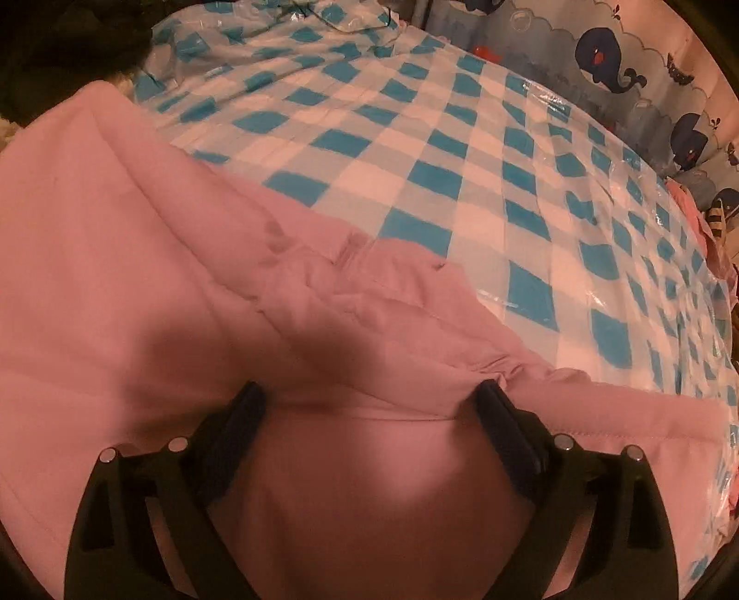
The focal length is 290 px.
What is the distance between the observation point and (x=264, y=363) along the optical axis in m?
0.113

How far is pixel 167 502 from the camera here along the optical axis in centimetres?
4.1

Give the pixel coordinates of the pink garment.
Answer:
(138,277)

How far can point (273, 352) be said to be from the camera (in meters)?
0.113
